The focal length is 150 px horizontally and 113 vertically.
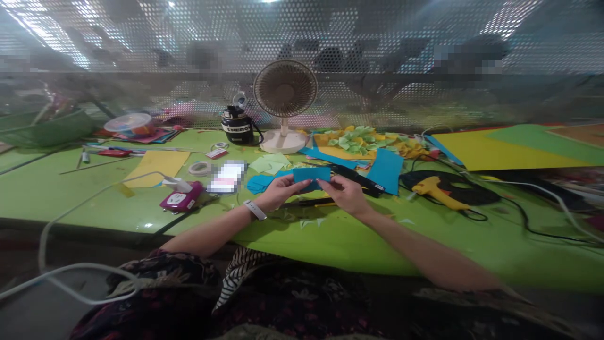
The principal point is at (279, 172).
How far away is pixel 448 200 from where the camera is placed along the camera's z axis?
1.168 feet

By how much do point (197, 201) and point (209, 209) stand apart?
45 millimetres

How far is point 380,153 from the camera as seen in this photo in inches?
19.17

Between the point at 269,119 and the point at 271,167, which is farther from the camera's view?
the point at 269,119

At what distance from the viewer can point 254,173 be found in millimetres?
472

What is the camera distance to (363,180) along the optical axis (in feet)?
1.291

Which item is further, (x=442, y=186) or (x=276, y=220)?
(x=442, y=186)

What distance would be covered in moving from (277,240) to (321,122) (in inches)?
27.50

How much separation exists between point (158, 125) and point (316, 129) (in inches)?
30.73

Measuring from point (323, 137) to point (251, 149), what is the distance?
11.96 inches

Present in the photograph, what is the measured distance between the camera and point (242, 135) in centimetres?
57.7

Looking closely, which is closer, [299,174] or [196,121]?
[299,174]

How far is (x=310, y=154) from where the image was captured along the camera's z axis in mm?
545

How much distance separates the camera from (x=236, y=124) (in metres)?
0.538

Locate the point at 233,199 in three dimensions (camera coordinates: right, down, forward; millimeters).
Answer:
(-123, 97, 393)

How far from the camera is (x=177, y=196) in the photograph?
364 mm

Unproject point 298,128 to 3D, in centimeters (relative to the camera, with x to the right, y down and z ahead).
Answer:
(8.8, -26.7, 68.1)

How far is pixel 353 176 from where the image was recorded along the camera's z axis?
0.400m

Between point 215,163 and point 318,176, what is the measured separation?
34.3cm

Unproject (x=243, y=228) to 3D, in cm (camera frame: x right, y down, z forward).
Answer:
(-7.2, 15.4, 30.1)

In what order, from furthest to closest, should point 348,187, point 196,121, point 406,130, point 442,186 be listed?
point 196,121
point 406,130
point 442,186
point 348,187

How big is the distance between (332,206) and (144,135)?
2.741 ft

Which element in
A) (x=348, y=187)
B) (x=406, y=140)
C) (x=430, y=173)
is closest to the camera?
(x=348, y=187)
